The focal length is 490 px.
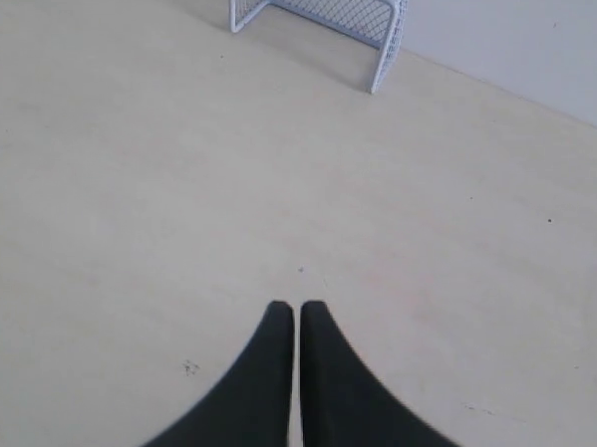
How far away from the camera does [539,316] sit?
45.1 cm

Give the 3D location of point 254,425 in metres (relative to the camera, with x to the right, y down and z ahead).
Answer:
(-0.006, 0.027, 0.068)

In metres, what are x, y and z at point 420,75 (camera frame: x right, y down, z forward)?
(0.152, -0.186, 0.608)

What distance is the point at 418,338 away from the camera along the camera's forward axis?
42.9cm

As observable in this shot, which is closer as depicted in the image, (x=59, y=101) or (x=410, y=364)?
(x=410, y=364)

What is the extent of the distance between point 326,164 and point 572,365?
11.47 inches

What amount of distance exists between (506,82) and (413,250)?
0.28 m

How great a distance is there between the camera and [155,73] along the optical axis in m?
0.56

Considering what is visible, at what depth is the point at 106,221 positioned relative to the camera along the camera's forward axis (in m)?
0.46

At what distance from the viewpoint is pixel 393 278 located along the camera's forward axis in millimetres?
457

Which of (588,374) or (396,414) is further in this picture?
(588,374)

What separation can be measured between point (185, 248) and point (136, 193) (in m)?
0.08

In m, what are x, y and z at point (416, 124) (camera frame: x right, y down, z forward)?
(0.136, -0.114, 0.563)

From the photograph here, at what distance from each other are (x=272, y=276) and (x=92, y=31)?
386 mm

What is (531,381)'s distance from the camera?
0.42 m

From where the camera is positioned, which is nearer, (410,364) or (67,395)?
(67,395)

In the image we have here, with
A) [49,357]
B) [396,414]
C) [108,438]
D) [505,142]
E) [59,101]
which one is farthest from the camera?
[505,142]

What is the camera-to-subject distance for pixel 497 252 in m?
0.48

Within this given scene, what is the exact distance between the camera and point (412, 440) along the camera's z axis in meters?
0.07

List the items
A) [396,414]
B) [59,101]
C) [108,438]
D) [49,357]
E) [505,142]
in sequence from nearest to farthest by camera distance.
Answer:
[396,414] < [108,438] < [49,357] < [59,101] < [505,142]

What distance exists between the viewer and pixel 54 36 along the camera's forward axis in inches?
22.80

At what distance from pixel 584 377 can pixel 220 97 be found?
1.477 ft

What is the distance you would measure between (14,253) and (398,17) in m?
0.42
